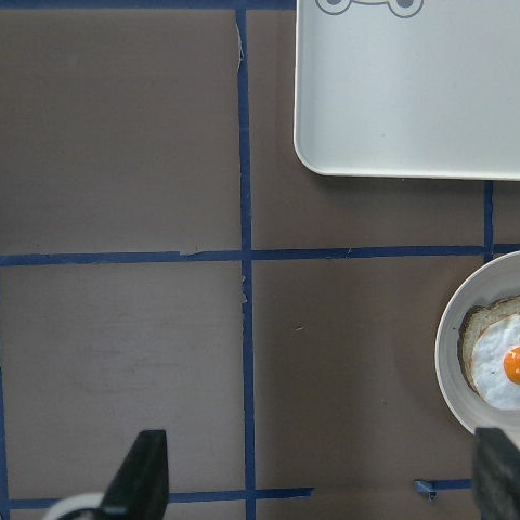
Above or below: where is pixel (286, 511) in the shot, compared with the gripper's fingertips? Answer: below
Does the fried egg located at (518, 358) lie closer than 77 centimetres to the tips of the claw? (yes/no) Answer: yes
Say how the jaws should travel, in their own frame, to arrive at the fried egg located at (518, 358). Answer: 21.2 centimetres right; 6.8 centimetres down; 30.7 centimetres forward
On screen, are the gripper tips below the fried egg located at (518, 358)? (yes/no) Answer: yes
